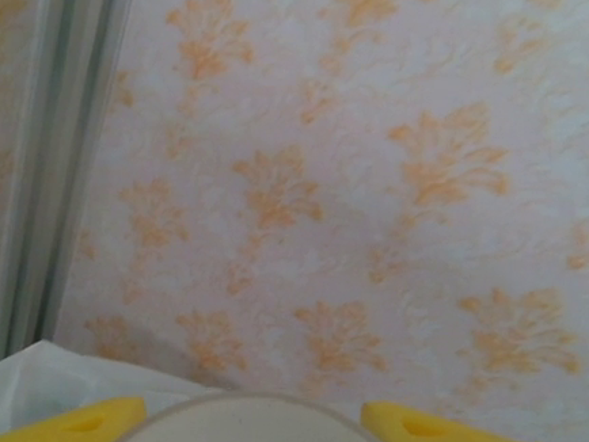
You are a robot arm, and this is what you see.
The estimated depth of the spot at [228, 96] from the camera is 29.9cm.
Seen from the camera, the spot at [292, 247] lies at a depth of 31.0cm.
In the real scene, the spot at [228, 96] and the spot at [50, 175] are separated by 13.6cm, point to point.
